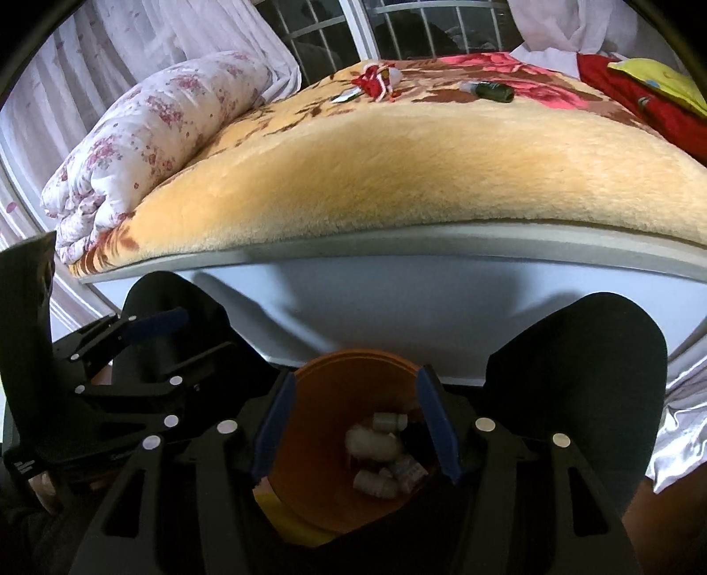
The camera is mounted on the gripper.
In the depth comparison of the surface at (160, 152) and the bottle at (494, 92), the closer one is the bottle at (494, 92).
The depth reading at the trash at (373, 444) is 18.7 inches.
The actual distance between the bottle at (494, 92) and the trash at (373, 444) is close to 24.2 inches.
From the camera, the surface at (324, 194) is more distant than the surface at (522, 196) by 1.8 inches.
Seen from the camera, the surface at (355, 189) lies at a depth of 6.5 inches.
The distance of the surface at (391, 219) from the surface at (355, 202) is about 1.0 inches.
